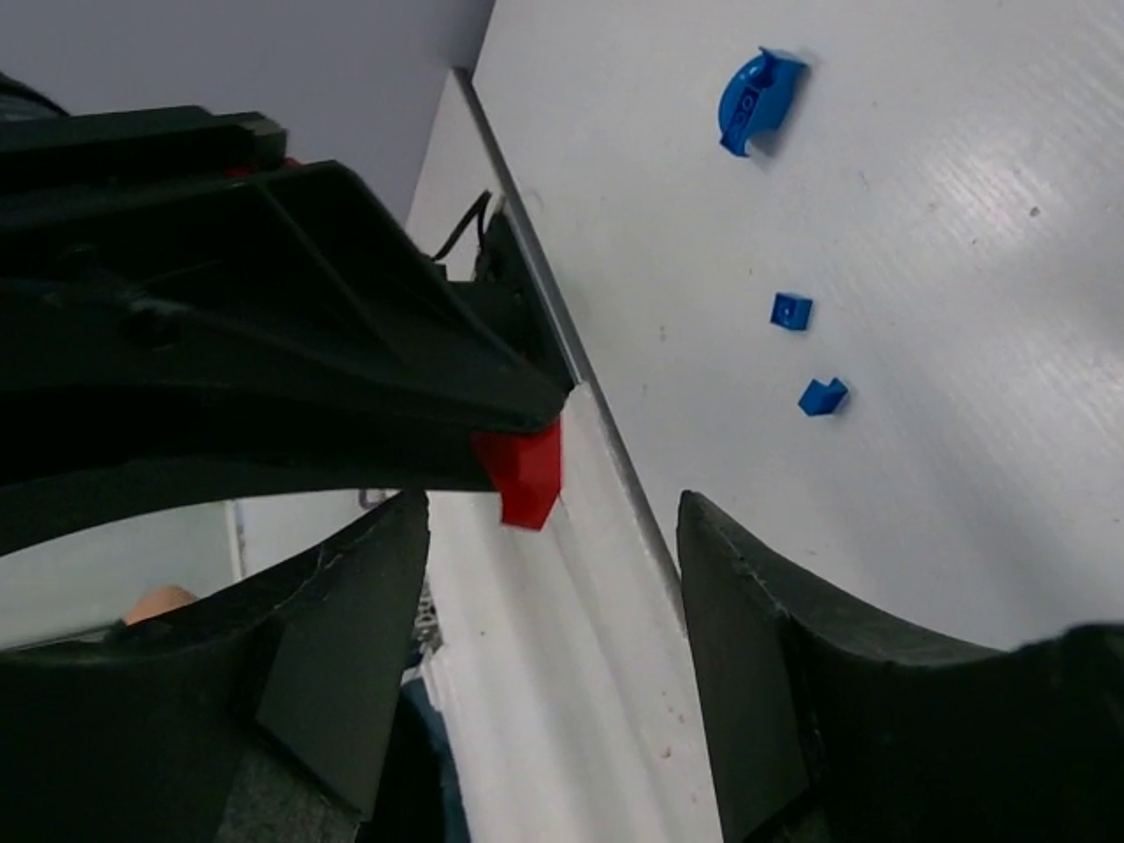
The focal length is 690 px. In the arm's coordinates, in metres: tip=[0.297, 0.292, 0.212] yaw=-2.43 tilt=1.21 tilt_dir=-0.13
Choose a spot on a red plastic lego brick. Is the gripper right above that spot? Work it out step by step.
Red plastic lego brick: at (520, 464)
Where the gripper would land: (551, 503)
Gap right in the image ≈ -0.007 m
Gap up in the image ≈ 0.009 m
Image right, in the arm's axes = (cos(yaw), sin(yaw)) = (cos(-2.43), sin(-2.43)) = (-0.757, -0.653)
Image up, in the arm's axes = (-sin(yaw), cos(yaw)) = (0.653, -0.757)
Move = gap right · image right + gap up · image up = -0.007 · (-0.757, -0.653) + 0.009 · (0.653, -0.757) = (0.011, -0.002) m
Target = tip + move = (0.297, 0.292) + (0.011, -0.002) = (0.308, 0.290) m
Distance to move = √(0.011² + (-0.002)²) = 0.011 m
Lined up (within 0.02 m)? 0.011 < 0.02, so yes
